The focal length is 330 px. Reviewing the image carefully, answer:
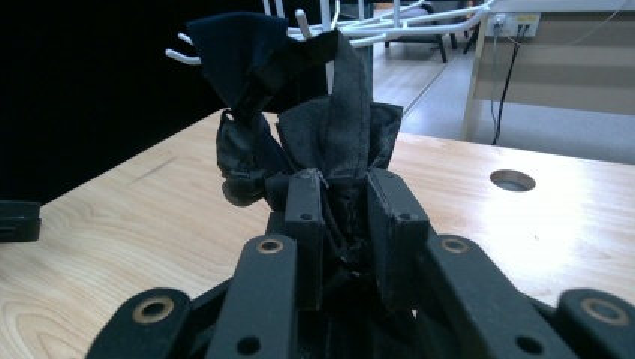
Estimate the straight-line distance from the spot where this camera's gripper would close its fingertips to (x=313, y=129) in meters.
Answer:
0.029

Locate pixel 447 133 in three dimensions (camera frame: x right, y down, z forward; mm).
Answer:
(743, -259, 1854)

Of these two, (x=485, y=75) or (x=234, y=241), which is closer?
(x=234, y=241)

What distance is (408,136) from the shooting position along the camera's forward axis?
20.14 inches

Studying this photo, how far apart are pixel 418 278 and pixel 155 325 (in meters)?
0.055

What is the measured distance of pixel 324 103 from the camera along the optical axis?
12.3 centimetres

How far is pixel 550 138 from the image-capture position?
5.675 ft

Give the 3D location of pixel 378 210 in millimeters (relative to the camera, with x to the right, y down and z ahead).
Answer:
(16, 8, 86)

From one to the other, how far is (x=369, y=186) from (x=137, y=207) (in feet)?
1.349

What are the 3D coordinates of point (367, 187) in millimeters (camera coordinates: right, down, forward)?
(15, 3, 98)

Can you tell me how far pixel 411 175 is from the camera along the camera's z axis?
0.421 metres

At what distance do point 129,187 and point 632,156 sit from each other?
2.048 meters

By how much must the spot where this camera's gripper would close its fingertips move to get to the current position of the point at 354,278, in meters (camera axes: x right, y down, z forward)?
(0.001, 0.021, -0.023)

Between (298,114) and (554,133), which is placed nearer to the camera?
(298,114)

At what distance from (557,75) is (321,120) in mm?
1475

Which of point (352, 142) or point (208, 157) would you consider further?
point (208, 157)

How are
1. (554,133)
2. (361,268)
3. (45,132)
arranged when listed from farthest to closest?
(554,133)
(45,132)
(361,268)

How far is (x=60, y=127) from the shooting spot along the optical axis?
0.989 meters

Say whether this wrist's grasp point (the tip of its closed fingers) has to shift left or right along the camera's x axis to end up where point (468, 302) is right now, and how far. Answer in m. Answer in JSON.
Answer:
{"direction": "right", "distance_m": 0.016}

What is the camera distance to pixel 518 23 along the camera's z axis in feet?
3.858

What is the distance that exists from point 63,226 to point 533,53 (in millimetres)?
1488

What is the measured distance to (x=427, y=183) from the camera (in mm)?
406

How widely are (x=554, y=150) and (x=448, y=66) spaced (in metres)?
1.488

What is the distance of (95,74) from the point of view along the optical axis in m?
1.037

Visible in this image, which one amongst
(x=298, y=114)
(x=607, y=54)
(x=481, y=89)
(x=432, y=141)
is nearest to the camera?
(x=298, y=114)

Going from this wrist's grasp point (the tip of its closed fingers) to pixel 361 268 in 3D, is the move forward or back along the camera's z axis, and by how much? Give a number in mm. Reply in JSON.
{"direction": "back", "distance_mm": 20}

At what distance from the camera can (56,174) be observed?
1.008 m
